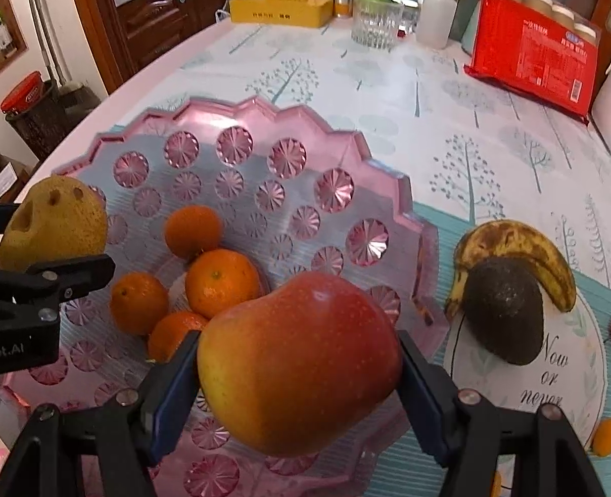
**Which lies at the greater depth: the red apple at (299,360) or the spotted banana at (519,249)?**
the spotted banana

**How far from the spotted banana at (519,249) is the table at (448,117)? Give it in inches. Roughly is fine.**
roughly 8 inches

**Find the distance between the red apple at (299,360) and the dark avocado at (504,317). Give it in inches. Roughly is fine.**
roughly 6 inches

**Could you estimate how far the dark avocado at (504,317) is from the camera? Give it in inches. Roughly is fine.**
roughly 6 inches

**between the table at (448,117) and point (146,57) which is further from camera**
point (146,57)

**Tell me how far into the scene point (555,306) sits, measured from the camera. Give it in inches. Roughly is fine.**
roughly 8 inches

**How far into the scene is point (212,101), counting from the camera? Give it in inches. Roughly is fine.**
roughly 8 inches

